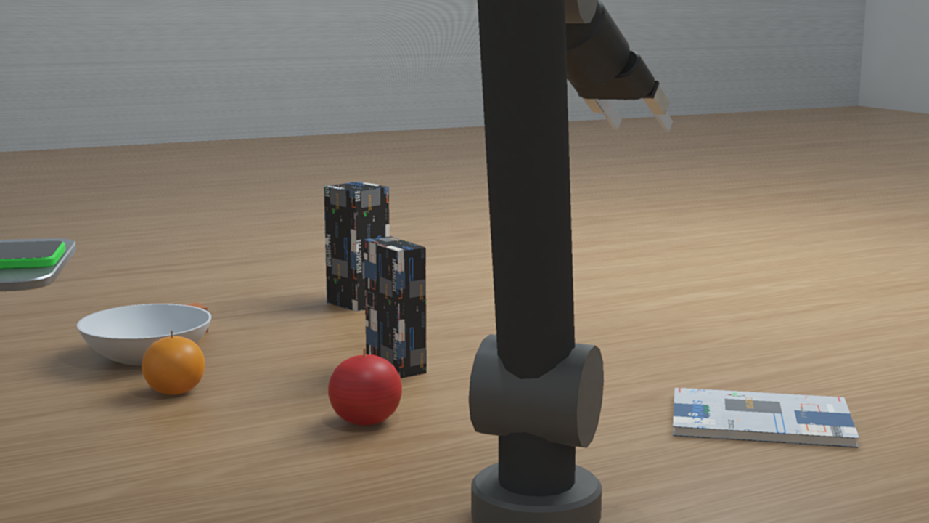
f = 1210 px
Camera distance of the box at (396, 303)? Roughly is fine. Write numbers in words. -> one hundred fifty centimetres
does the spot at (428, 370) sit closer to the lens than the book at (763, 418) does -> no
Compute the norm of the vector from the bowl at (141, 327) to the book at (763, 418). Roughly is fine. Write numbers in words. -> eighty-five centimetres
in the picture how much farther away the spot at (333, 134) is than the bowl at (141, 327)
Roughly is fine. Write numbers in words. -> two hundred forty-five centimetres
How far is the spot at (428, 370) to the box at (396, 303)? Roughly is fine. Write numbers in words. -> eleven centimetres
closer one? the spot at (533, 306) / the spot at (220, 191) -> the spot at (533, 306)
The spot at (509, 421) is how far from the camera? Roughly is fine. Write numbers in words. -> one hundred six centimetres
